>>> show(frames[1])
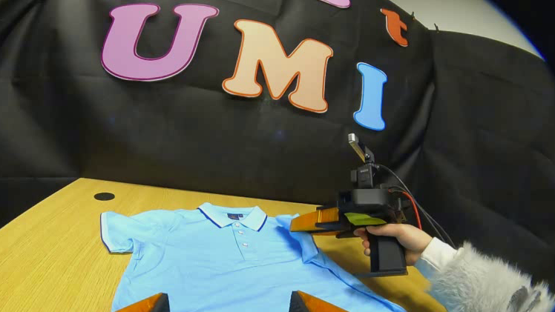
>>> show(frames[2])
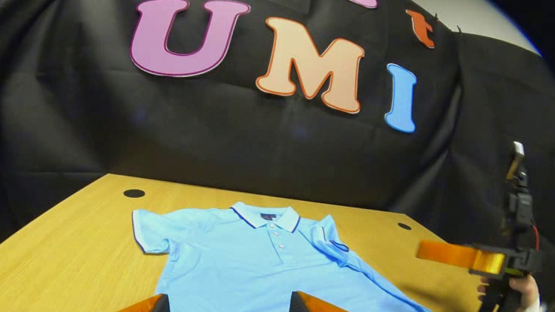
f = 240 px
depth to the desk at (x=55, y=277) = 13.8 cm
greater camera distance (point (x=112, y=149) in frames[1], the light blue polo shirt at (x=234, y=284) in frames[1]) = point (x=112, y=149) in frames[1]
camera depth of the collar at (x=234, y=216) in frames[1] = 49.7 cm
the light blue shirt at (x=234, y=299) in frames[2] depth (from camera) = 22.3 cm
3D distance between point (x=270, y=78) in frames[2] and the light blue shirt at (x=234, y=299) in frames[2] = 57.7 cm
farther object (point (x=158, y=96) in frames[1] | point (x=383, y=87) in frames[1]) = point (x=383, y=87) in frames[1]
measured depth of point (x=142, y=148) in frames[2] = 55.4 cm
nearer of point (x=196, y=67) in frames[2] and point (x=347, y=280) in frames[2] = point (x=347, y=280) in frames[2]
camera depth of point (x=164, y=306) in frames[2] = 10.2 cm
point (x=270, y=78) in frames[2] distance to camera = 61.0 cm
